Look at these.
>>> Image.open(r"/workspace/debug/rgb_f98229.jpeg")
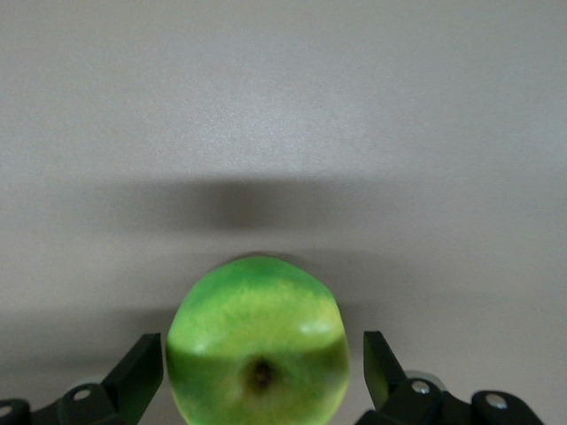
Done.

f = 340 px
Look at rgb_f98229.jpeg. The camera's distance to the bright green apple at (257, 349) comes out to 13 cm.
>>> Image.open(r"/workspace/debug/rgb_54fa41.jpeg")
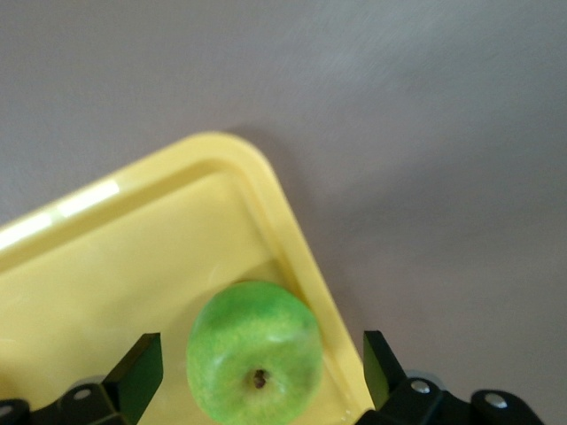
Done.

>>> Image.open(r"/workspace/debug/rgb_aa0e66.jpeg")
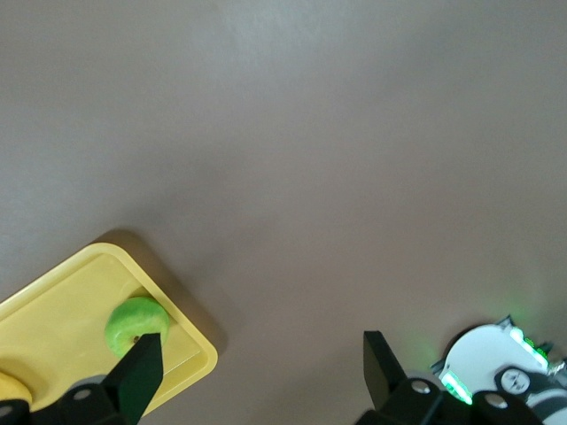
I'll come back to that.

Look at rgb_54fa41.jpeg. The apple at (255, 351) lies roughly 1 cm from the fingertips.
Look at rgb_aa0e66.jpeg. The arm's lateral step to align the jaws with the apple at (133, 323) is 18 cm left.
